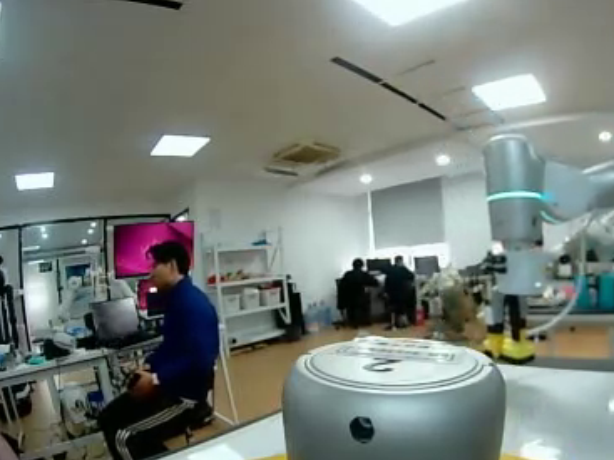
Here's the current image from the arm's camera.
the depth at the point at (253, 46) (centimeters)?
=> around 236.0 cm
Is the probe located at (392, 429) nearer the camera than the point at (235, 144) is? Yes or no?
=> yes
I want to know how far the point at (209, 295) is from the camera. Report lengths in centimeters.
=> around 494.6 cm
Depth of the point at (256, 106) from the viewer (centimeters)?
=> around 333.3 cm
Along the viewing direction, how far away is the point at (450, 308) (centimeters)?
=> around 368.9 cm
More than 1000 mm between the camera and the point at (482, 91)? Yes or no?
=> yes
